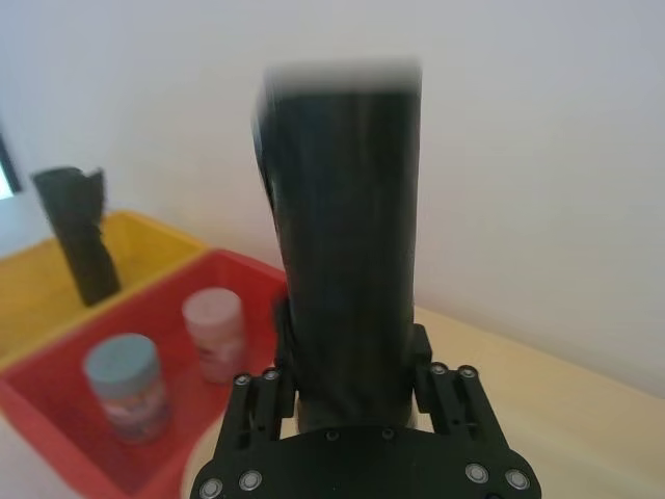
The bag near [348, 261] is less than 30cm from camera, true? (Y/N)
Y
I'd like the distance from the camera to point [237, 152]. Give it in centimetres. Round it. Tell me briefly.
Point [237, 152] sits about 48cm away.
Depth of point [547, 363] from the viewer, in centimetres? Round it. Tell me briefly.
I'd say 34cm.
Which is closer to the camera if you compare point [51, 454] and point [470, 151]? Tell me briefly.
I'd say point [51, 454].
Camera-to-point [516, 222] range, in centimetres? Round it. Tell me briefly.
The depth is 34cm.
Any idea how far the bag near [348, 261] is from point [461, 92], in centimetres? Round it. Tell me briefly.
They're about 26cm apart.
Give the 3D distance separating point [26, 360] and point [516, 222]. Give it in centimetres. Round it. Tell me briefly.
It comes to 42cm.
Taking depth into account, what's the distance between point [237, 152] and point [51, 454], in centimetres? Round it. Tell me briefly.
~34cm
